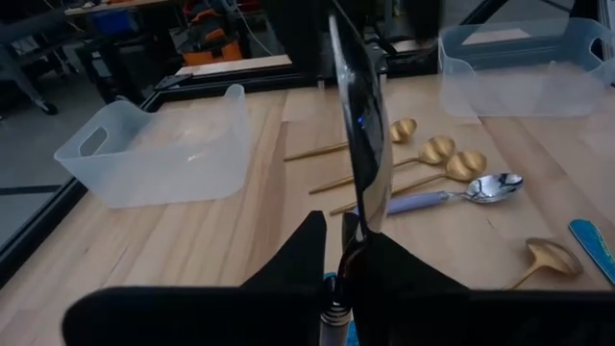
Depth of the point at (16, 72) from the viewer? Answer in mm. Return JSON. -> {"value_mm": 2795}
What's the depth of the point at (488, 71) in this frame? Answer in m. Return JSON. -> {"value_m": 0.511}
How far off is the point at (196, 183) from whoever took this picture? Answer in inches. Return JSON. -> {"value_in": 14.0}
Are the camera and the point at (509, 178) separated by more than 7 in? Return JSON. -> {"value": true}
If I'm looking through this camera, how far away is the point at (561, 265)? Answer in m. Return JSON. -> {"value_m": 0.235}
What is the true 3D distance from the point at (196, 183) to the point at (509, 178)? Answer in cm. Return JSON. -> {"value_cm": 33.1}
